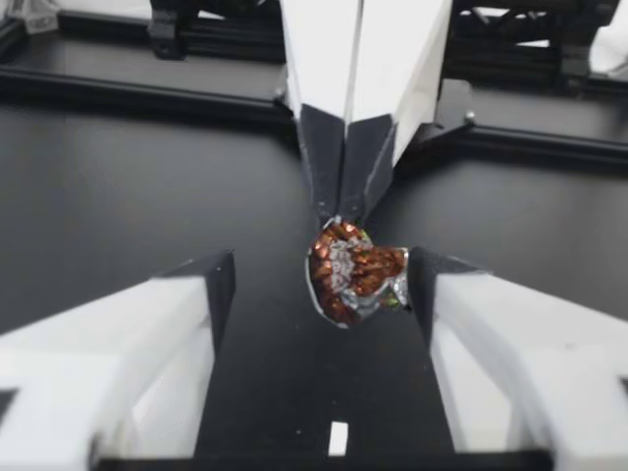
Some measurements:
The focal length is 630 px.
The range from the camera to pixel (236, 395) is 370 mm.
The nearer to the camera, of pixel (175, 166) and pixel (562, 290), is pixel (562, 290).
Pixel (110, 198) and pixel (563, 276) sit about 361 mm from each other.
The 3D distance between pixel (236, 395) and pixel (562, 290) comes to 249 mm.
Ranking pixel (603, 108) and pixel (563, 276) by depth, the farther comes out as pixel (603, 108).
In this image, the depth of pixel (110, 198) is roughly 506 mm.
